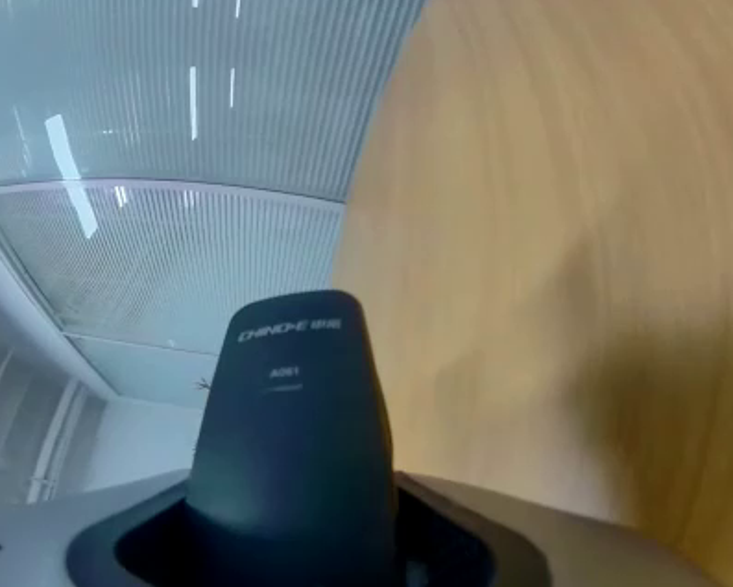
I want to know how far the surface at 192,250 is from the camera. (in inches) 35.8 in
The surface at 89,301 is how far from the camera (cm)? 100.3 cm
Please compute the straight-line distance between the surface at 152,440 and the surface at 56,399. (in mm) 1138 mm
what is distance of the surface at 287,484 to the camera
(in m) 0.063 m
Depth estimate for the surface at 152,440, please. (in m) 1.791 m
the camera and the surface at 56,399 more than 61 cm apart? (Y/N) Y
